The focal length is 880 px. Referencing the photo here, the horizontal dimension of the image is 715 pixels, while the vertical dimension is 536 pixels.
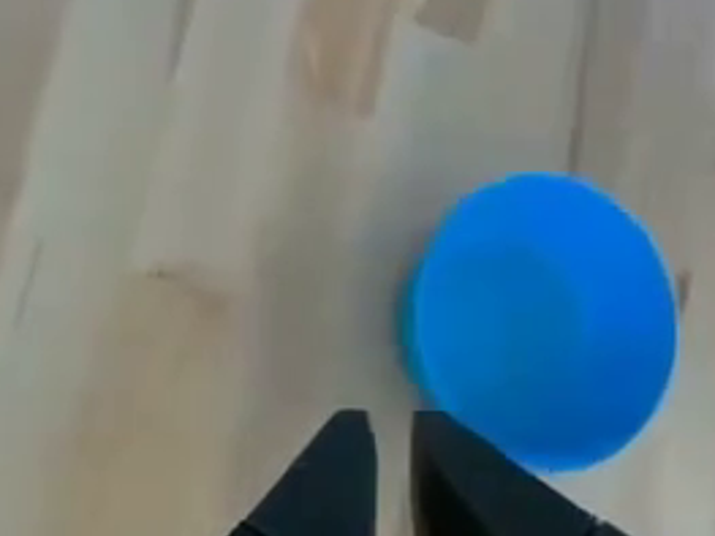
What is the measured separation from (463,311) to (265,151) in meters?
0.11

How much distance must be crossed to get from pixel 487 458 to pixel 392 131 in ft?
1.03

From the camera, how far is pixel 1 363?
1.054 feet

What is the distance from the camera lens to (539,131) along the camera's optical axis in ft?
1.38

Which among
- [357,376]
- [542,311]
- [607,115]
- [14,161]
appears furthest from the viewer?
[607,115]

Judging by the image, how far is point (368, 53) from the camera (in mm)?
396

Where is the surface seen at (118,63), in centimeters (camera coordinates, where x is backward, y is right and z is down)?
(-35.5, -9.6, -8.1)

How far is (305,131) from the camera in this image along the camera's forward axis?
380 millimetres

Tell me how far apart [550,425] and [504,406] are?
0.02m

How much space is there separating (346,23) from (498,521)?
0.34 m

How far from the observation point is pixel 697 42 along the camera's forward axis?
464 mm

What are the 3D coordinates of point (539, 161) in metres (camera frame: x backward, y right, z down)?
(-0.419, 0.085, -0.049)

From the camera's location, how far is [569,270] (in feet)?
1.31

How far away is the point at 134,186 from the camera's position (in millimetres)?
350

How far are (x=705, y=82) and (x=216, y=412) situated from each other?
30.1 centimetres

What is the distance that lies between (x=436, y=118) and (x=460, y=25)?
0.157 ft

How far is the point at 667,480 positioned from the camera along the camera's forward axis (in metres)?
0.42

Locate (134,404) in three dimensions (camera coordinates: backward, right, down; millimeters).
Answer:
(-336, -86, 52)

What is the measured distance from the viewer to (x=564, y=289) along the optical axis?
403 mm

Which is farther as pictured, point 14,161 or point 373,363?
point 373,363

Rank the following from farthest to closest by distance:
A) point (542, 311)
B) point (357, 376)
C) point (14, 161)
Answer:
point (542, 311), point (357, 376), point (14, 161)

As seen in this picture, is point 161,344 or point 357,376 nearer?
point 161,344

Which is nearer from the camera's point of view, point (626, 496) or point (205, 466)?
point (205, 466)
